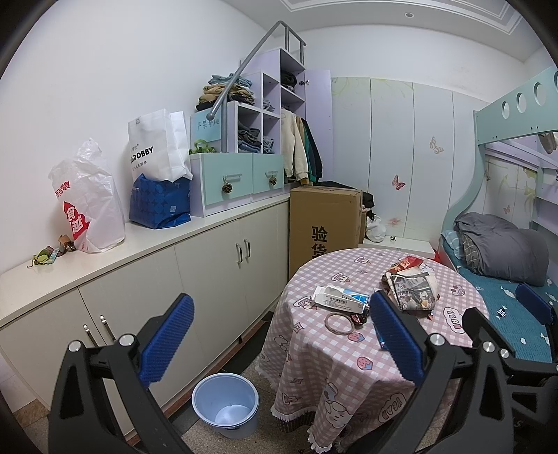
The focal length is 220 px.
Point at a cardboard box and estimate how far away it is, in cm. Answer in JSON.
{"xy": [326, 216], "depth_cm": 132.6}
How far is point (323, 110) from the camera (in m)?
1.690
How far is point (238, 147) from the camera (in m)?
1.096
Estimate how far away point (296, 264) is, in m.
1.519
